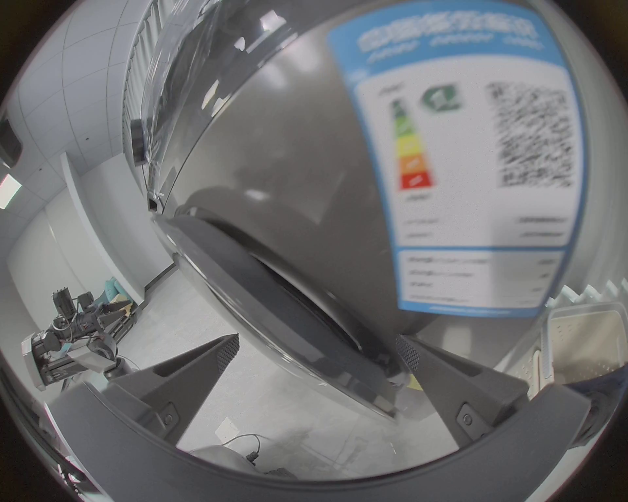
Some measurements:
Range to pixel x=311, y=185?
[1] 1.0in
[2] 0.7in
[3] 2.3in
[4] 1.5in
3
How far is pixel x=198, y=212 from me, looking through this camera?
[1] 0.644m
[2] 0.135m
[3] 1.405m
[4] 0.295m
2
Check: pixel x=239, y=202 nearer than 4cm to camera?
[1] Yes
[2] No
2
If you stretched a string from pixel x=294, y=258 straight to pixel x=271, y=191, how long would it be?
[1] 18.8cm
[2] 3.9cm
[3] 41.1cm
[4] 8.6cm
2
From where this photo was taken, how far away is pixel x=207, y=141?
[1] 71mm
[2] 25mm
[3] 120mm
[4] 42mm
1
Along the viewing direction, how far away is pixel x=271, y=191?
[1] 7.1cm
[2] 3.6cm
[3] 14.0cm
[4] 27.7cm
1
